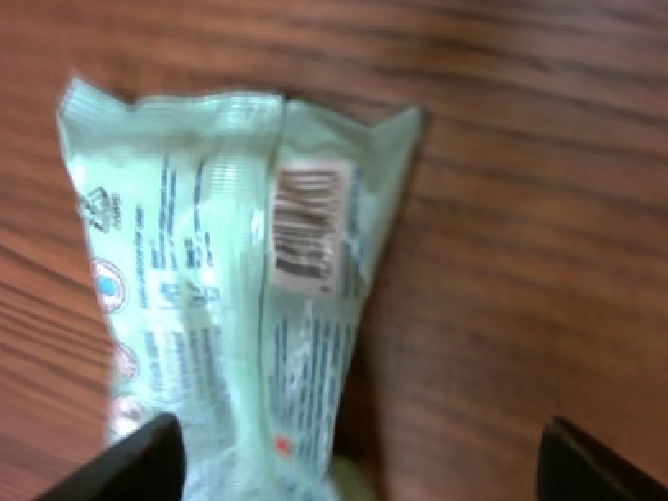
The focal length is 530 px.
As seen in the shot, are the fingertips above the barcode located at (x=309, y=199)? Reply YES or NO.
NO.
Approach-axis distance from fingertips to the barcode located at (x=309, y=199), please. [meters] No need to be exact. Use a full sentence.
To be level with the barcode located at (x=309, y=199), the gripper must still advance 0.05 meters.
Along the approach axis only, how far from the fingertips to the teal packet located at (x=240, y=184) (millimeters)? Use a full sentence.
Projected onto the approach axis, the distance from the fingertips to the teal packet located at (x=240, y=184) comes to 46 millimeters.
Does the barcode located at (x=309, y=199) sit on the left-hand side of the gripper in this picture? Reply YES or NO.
YES
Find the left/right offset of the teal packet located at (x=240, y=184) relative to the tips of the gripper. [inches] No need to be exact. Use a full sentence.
Taken left-right from the claw, the teal packet located at (x=240, y=184) is located 1 inch to the left.
